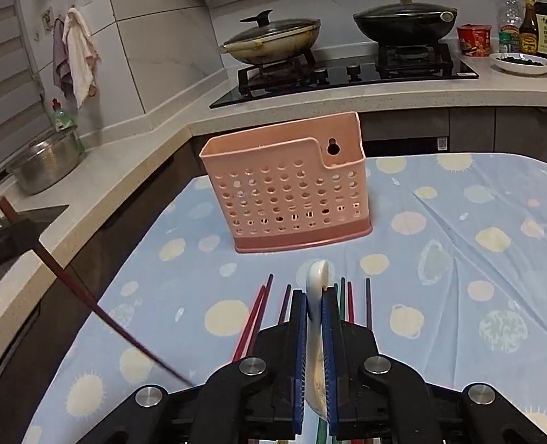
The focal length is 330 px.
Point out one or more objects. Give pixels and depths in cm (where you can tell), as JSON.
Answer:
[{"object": "light blue cloth", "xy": [475, 266], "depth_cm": 32.1}, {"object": "chopstick", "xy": [108, 320]}, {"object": "white ceramic spoon", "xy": [316, 282]}, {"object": "counter", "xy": [421, 92], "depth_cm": 65.6}]

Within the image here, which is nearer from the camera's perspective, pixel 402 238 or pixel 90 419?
pixel 90 419

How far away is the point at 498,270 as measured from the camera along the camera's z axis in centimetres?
30.5

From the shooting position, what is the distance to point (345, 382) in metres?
0.07

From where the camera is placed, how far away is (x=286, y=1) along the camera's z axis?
109.8cm

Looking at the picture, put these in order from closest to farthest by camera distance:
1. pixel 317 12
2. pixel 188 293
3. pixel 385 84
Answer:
pixel 188 293
pixel 385 84
pixel 317 12

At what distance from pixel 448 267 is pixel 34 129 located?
1291 millimetres

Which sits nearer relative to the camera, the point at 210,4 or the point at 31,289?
the point at 31,289

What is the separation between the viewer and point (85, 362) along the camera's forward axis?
350 millimetres

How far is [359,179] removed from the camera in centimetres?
37.5

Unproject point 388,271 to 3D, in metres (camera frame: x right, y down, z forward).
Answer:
(0.127, 0.056, 0.355)

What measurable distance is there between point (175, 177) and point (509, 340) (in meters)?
0.80

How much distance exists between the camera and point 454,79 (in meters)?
0.69

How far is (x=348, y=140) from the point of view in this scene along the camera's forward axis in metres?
0.40

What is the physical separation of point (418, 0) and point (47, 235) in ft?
4.39

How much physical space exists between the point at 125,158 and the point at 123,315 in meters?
0.49

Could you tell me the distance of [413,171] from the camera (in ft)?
1.63

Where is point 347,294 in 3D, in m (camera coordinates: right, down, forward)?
(0.078, 0.078, 0.346)
